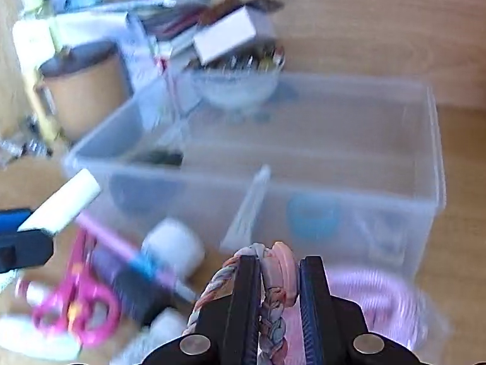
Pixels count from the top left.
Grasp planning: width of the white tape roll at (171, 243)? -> 40 millimetres
